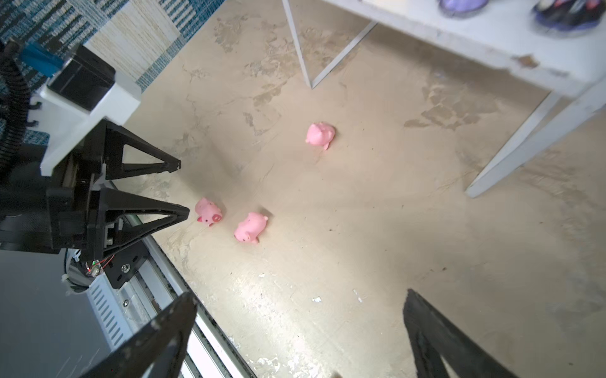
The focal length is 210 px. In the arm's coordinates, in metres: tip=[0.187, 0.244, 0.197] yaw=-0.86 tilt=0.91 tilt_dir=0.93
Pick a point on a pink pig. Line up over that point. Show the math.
Pink pig: pixel (249, 229)
Spot straight below the gripper: (339, 294)
Error right in the picture ≈ -0.111 m
Error up in the picture ≈ 0.076 m
Picture right, in the arm's axes = (cos(yaw), sin(yaw)) = (cos(-0.86), sin(-0.86)) = (0.652, -0.758)
Picture up, in the arm's axes = (-sin(yaw), cos(yaw)) = (0.758, 0.652)
Move = error right × picture right + error up × picture up = -0.111 × (0.652, -0.758) + 0.076 × (0.758, 0.652) = (-0.015, 0.134) m
Target = tip + move = (0.187, 0.244) + (-0.015, 0.134) = (0.172, 0.378) m
Distance to move = √((-0.015)² + 0.134²) = 0.135 m
Lined up before the move (within 0.02 m)? 0.135 ≥ 0.02, so no
